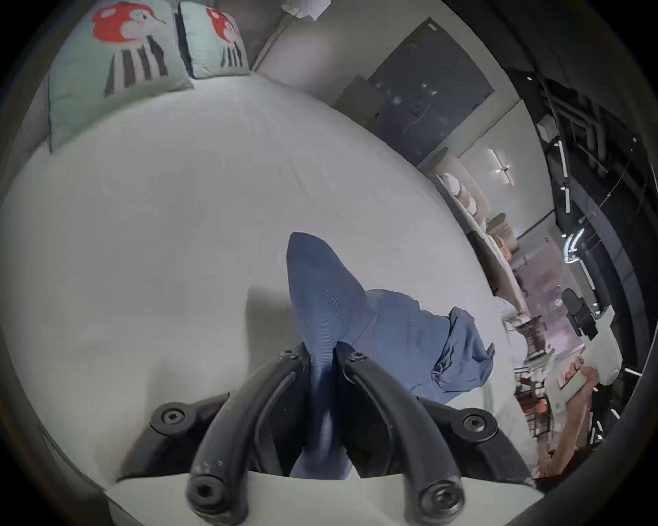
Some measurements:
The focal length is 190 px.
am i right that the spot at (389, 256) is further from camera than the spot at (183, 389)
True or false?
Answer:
true
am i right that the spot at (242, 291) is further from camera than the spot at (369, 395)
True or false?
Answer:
true
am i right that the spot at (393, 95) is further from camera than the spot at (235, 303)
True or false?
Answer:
true
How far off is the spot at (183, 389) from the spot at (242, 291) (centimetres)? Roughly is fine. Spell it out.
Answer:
ten centimetres
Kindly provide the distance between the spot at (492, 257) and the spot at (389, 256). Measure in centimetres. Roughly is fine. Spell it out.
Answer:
two hundred nineteen centimetres
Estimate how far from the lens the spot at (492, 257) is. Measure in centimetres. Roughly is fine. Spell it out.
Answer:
one hundred sixty-nine centimetres
